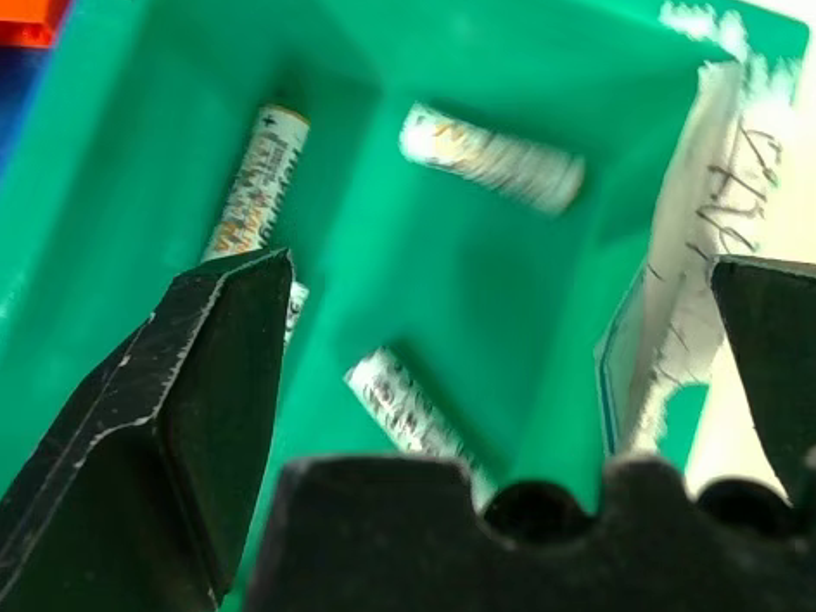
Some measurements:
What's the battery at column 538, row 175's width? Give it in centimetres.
1.5 cm.
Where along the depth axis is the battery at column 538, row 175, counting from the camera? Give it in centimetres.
19.8 cm.
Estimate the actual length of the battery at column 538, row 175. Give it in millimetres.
54 mm.
